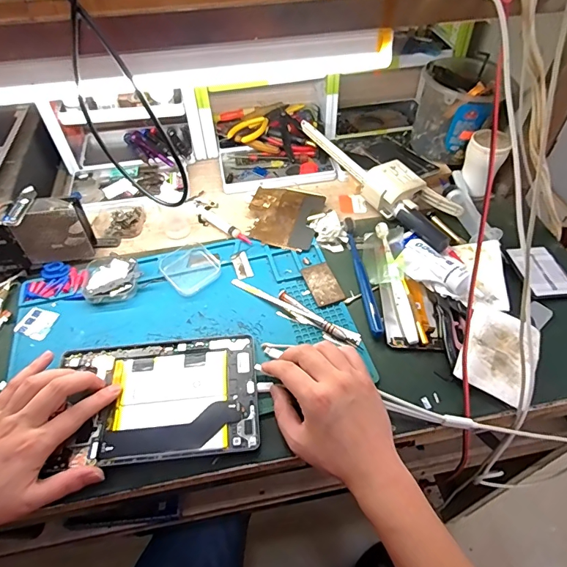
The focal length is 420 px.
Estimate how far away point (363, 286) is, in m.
0.520
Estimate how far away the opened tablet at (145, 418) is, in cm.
42.5
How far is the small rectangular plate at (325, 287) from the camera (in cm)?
52.1
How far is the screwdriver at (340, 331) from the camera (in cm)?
48.1
